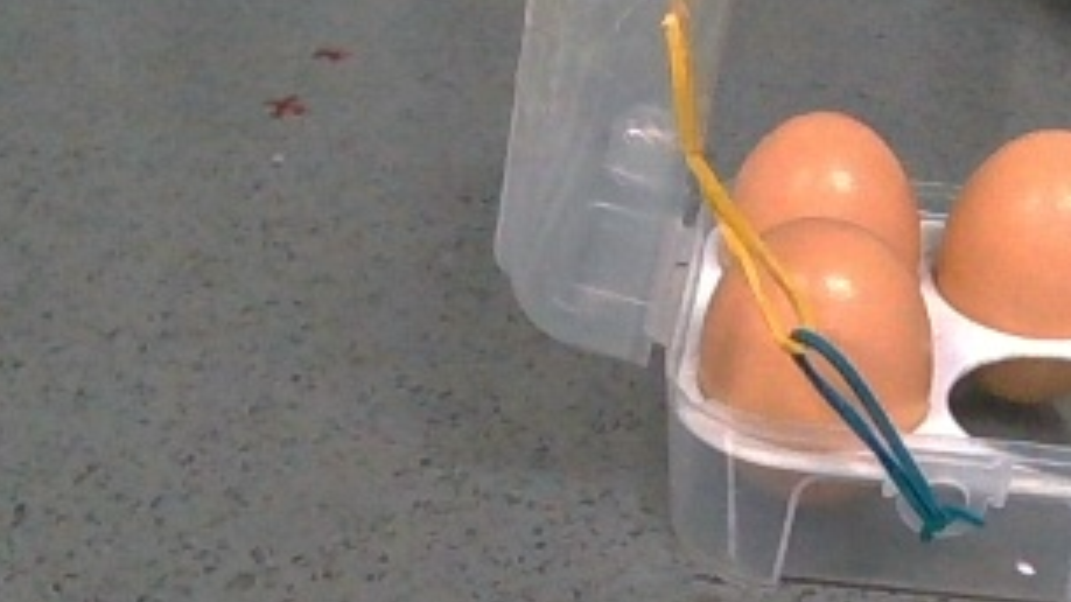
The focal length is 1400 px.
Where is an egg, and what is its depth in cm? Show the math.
Pixel: (824, 162)
Opposite edges: (747, 158), (914, 199)
Size in pixels = sqrt((914 - 747)**2 + (199 - 158)**2) = 172 px
Real size ~ 3.4 cm
Distance from the camera = focal length * real size / size in pixels = 1400 * 3.4 / 172 = 27.7 cm
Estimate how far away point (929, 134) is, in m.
0.44
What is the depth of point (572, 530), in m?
0.26
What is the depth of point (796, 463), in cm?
23.2
